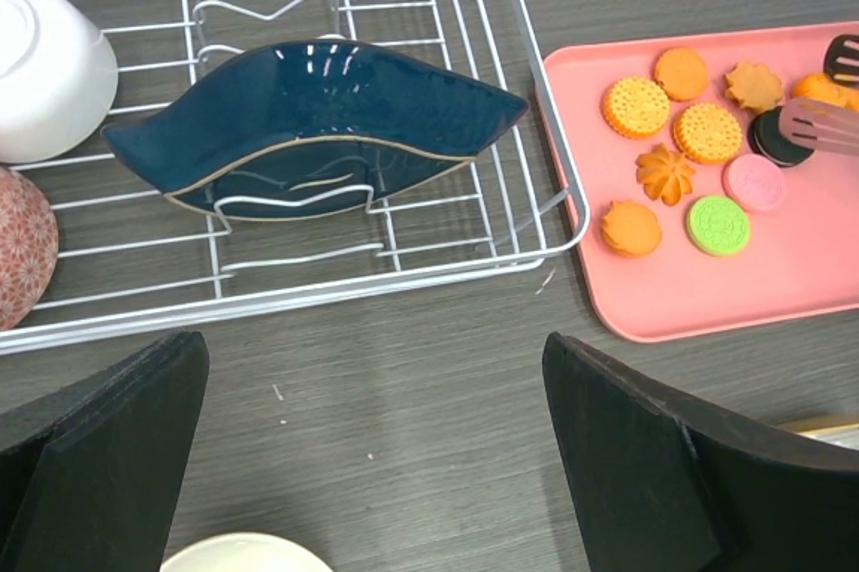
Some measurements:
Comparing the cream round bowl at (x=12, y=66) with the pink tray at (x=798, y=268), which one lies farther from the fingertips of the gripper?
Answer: the pink tray
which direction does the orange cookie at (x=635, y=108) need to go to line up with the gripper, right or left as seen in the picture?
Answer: left
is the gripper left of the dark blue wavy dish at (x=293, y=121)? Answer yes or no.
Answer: no
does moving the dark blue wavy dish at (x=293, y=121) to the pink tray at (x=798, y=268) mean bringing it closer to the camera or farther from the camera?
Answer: farther
